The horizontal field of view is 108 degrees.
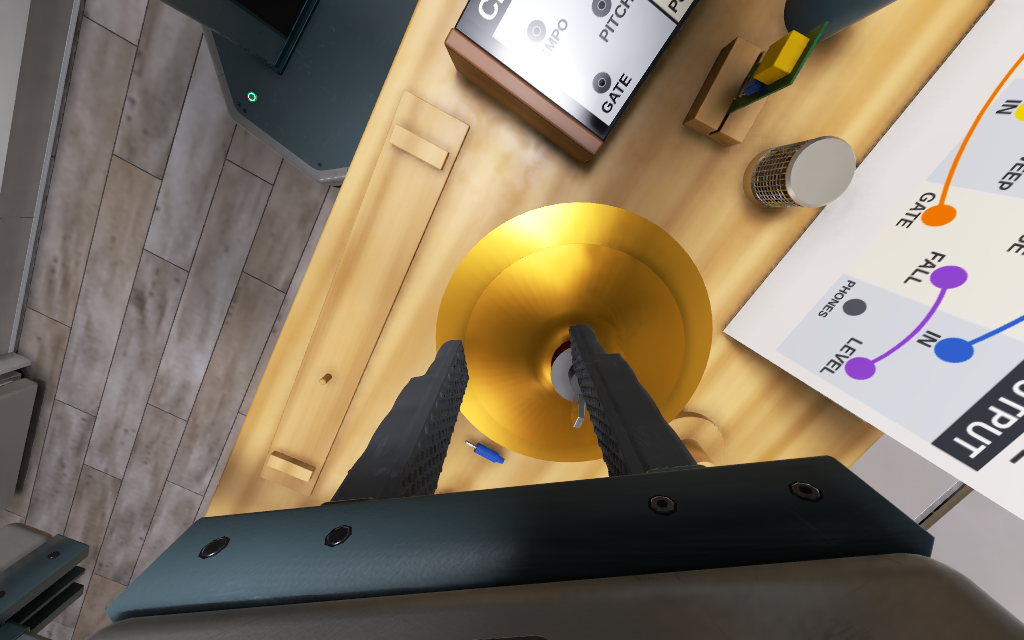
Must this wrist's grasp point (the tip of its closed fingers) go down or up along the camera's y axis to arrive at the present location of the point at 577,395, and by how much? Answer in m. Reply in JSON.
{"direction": "down", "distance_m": 0.026}

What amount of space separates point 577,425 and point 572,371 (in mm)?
30

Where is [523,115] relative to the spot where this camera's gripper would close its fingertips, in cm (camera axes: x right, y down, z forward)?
(0.6, -18.1, 9.4)

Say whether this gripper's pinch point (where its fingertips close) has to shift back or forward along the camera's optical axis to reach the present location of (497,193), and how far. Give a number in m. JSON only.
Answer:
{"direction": "forward", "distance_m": 0.129}

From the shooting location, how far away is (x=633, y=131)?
319 millimetres

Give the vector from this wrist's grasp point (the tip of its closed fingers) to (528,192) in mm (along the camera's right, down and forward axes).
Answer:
(11, -132, 128)

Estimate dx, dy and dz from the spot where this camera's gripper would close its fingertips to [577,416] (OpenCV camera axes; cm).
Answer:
(3.3, 3.6, 0.3)

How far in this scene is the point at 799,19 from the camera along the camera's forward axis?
28.2cm

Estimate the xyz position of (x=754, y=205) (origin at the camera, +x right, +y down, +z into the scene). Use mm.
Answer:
(215, -102, 335)

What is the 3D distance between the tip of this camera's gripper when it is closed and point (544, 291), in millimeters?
53

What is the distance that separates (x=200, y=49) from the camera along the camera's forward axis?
1.02 meters

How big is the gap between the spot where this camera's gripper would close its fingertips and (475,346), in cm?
5.7

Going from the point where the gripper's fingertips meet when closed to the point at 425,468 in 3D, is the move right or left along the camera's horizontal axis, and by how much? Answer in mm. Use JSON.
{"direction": "left", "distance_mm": 31}

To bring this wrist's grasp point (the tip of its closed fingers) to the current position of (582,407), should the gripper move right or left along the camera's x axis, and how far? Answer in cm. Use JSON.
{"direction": "right", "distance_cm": 3.7}

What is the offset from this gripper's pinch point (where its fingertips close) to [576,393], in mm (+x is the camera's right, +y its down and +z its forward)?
(34, 25, 11)

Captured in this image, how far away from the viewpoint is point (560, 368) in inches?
8.97

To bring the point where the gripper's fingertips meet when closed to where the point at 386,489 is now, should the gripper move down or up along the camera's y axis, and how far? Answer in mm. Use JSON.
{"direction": "down", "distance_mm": 25}

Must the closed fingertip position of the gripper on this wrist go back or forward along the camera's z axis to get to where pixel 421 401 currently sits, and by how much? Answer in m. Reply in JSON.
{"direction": "back", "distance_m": 0.068}
